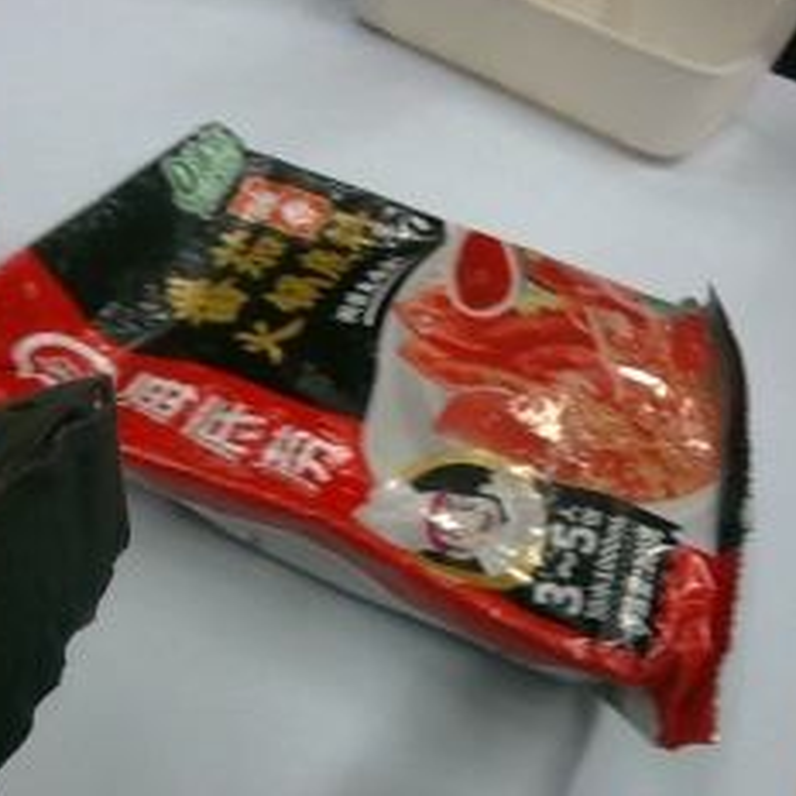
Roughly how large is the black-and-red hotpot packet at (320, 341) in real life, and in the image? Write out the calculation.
Actual size ≈ 19.5 cm
Edge pixels: (70, 220), (740, 546)
Apparent size = √((740 - 70)² + (546 - 220)²) = 745 px
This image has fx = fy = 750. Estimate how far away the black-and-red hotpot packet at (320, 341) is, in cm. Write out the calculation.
Depth = focal length · actual size / apparent size = 750 · 19.5 / 745 = 19.6 cm
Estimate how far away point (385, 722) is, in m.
0.161
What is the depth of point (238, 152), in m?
0.262
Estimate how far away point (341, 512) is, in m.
0.164
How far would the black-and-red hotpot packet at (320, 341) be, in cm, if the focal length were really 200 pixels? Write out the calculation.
Depth = focal length · actual size / apparent size = 200 · 19.5 / 745 = 5.2 cm
